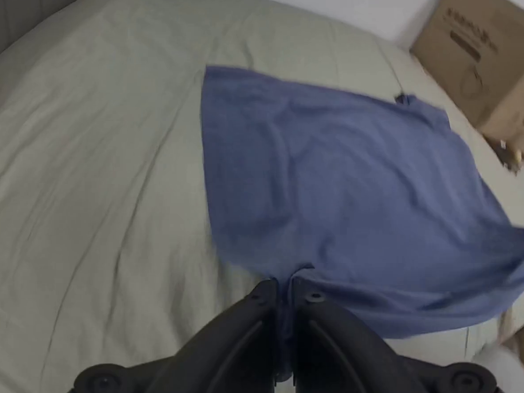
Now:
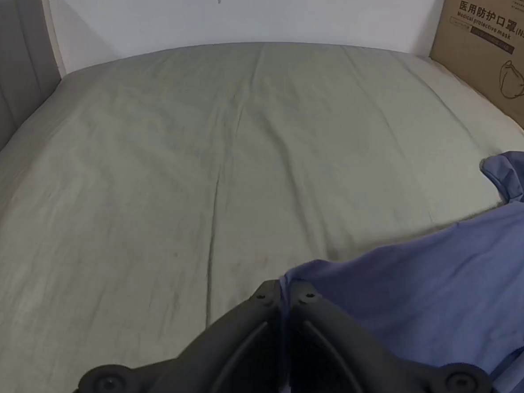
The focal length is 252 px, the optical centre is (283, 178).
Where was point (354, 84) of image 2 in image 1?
[323, 43]
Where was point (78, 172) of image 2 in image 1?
[99, 48]
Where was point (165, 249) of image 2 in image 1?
[155, 91]
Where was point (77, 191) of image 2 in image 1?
[98, 58]
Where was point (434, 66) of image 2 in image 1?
[409, 57]
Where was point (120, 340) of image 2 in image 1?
[108, 132]
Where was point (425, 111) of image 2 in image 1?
[375, 75]
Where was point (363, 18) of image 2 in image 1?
[356, 0]
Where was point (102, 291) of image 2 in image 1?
[104, 107]
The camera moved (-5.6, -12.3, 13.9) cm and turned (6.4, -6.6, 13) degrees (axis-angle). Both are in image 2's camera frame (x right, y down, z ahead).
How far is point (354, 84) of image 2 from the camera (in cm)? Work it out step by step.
Same point in image 1: (323, 43)
Lens distortion: too large to triangulate
Depth ≈ 56.0 cm
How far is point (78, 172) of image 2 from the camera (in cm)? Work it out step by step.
Same point in image 1: (99, 48)
Lens distortion: too large to triangulate
Depth ≈ 30.2 cm
